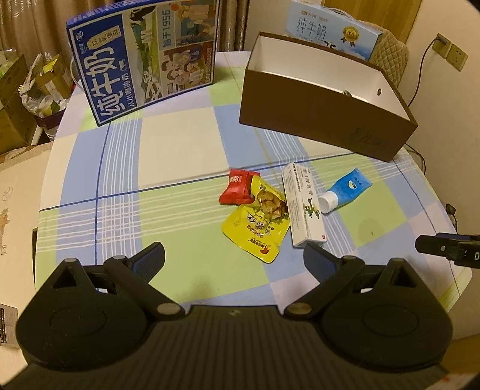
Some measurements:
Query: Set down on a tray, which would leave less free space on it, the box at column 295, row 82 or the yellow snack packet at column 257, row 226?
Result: the box
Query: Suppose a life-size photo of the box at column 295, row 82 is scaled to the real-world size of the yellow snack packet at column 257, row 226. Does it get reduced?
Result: yes
